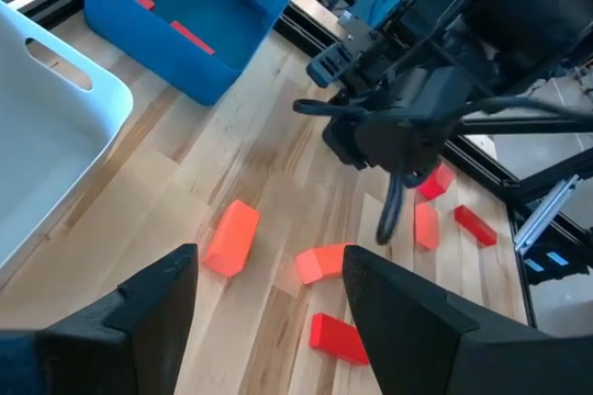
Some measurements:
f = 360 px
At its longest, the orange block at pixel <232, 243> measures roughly 65mm.
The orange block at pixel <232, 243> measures 33mm across.
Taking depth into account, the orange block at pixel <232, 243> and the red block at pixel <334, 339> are 134mm apart.
